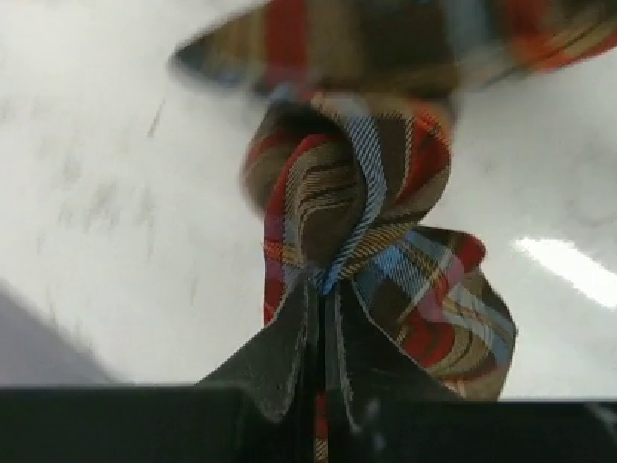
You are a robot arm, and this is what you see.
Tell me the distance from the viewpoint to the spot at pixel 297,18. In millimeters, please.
Approx. 270mm.
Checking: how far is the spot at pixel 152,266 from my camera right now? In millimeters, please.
Approx. 405mm.
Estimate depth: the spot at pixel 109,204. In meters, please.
Approx. 0.404m.
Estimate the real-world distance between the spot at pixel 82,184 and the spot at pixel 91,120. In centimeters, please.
Approx. 4.5cm.
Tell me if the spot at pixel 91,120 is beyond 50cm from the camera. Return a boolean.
False
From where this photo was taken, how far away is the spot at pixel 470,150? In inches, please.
Approx. 12.8in.
